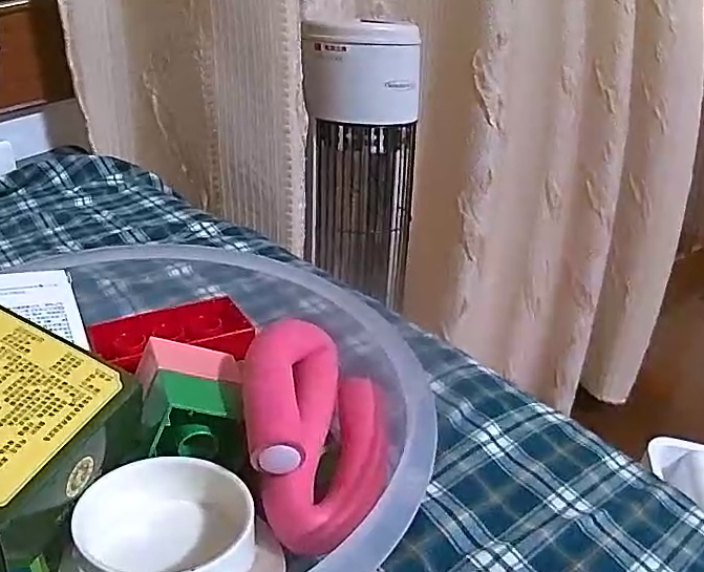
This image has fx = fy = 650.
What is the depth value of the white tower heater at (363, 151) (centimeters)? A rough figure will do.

64 centimeters.

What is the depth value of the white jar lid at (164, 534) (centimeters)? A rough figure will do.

16 centimeters.

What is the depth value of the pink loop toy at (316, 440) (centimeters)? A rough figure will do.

18 centimeters.

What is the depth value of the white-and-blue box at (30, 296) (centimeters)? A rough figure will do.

24 centimeters.

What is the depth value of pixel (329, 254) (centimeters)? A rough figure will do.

67 centimeters.

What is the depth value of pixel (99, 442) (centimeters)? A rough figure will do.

16 centimeters.

